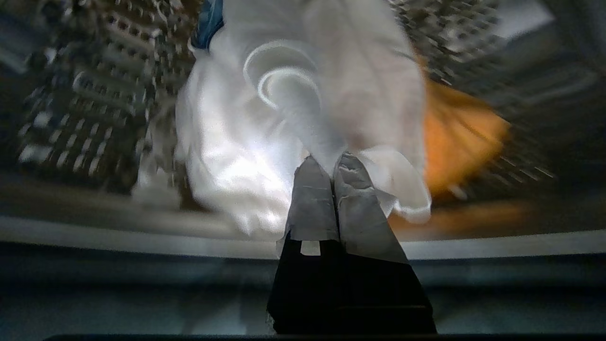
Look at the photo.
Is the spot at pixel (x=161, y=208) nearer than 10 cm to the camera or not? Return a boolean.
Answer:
False
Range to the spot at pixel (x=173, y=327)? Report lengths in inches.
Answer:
The depth is 7.4 in.
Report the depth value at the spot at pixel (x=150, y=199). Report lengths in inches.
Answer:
Somewhere near 7.7 in.
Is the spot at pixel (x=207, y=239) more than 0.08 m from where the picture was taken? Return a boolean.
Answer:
True
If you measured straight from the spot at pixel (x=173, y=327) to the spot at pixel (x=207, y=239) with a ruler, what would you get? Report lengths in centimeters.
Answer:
Approximately 5.6 cm.
